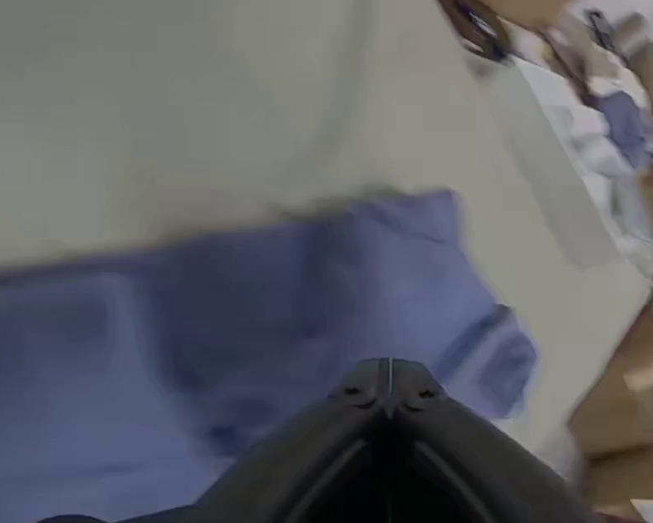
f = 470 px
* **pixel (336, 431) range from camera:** 8.3 centimeters
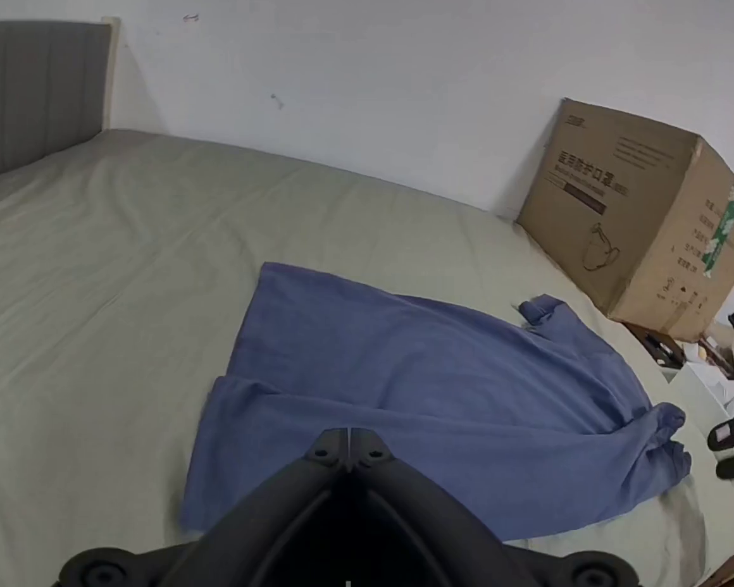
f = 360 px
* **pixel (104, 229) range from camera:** 44.4 centimeters
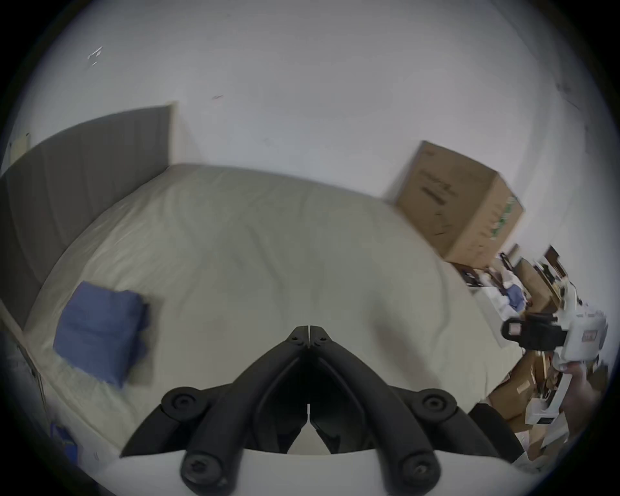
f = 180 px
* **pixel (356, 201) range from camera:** 92.7 centimeters
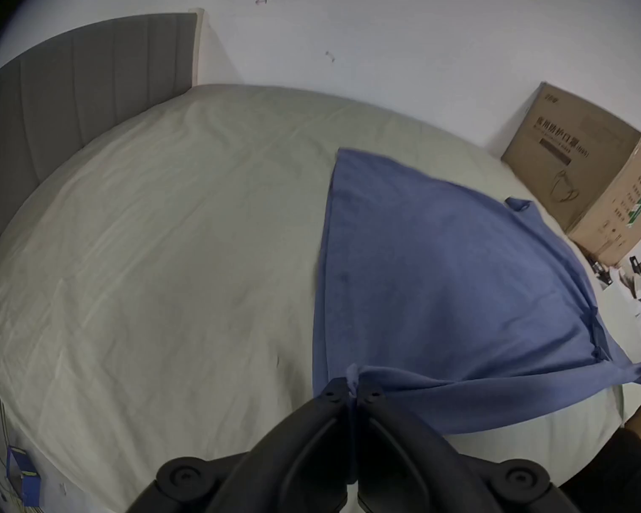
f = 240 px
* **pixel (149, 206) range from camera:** 26.5 centimeters
